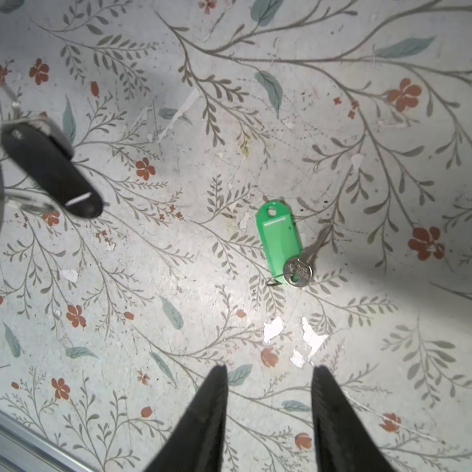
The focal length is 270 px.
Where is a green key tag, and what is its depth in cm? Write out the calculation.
Location: (280, 238)
Endpoints: (262, 246), (297, 235)
Size in the image = sqrt((297 - 262)**2 + (246 - 235)**2) = 37 px
True size ~ 2.3 cm
Depth = focal length * true size / size in the image = 270 * 2.3 / 37 = 16.8 cm
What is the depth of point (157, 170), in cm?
17.7
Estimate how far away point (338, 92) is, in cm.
14.8
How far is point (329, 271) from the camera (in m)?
0.160
